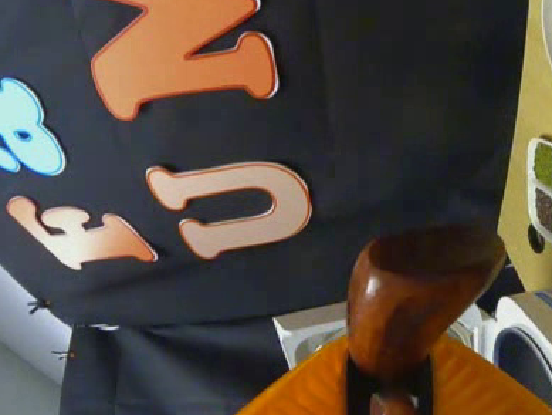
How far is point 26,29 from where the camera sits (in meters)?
0.614

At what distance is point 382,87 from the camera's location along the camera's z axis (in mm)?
675

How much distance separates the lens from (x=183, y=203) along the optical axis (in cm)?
86.0

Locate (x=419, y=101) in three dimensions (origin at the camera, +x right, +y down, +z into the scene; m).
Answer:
(0.231, -0.194, 0.692)

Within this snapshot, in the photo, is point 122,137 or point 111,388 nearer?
point 122,137

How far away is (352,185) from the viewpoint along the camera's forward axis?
2.700 feet

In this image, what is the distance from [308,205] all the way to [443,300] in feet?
2.521

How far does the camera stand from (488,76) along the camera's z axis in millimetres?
652

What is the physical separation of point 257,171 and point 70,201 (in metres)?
0.413

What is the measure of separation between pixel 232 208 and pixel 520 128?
1.804ft

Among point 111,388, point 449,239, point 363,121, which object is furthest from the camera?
point 111,388

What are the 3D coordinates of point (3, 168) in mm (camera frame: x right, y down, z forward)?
(-585, -60, 838)

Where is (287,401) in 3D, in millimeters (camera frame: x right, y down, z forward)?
(0, 56, 106)

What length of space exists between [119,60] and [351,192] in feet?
1.589

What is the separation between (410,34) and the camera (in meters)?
0.605

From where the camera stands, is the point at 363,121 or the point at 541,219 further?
the point at 363,121

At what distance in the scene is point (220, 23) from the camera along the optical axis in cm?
60.1

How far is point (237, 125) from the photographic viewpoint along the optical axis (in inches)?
28.95

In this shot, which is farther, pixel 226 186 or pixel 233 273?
pixel 233 273

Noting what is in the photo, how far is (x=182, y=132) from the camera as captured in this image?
74.9 centimetres

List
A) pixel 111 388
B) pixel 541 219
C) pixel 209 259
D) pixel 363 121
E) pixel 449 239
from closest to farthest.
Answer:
pixel 449 239, pixel 541 219, pixel 363 121, pixel 209 259, pixel 111 388

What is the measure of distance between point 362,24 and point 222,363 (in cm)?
101.5

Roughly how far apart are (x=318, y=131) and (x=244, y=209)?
234mm
